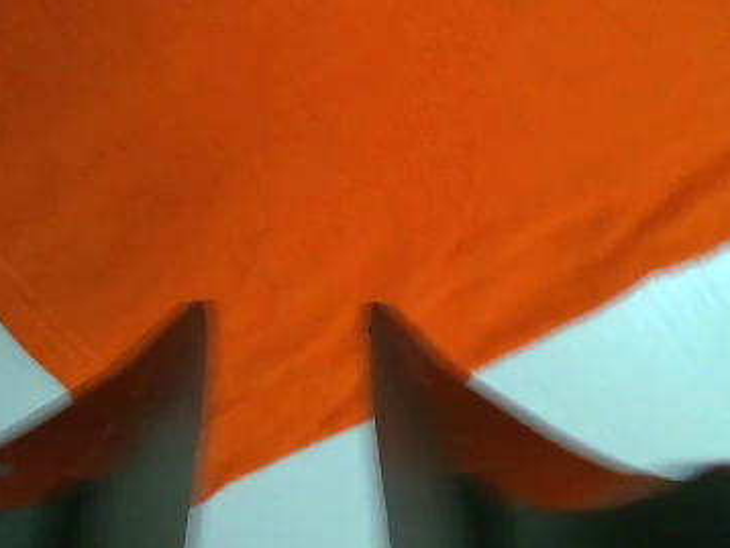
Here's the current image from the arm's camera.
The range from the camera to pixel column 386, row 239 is 26.1 centimeters.
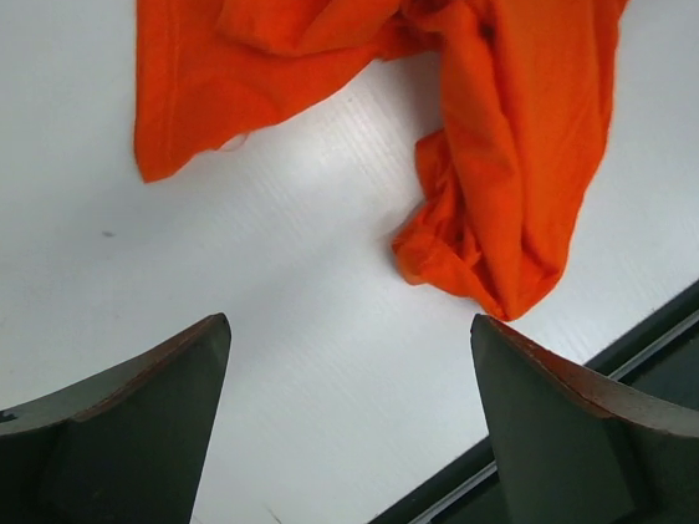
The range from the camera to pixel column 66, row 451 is 6.7 centimeters.
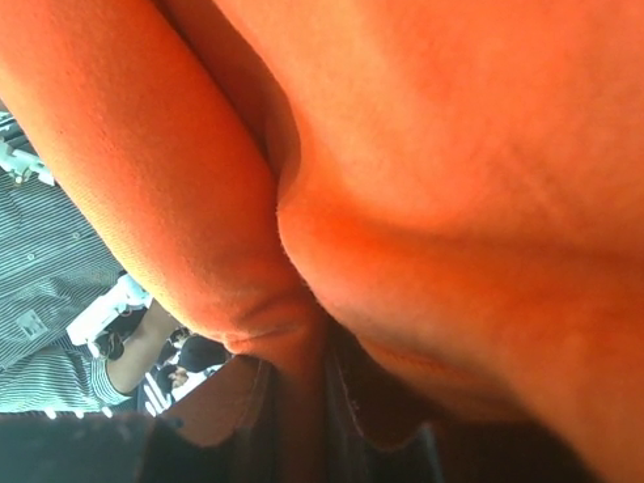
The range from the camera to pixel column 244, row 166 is 11.4 centimeters.
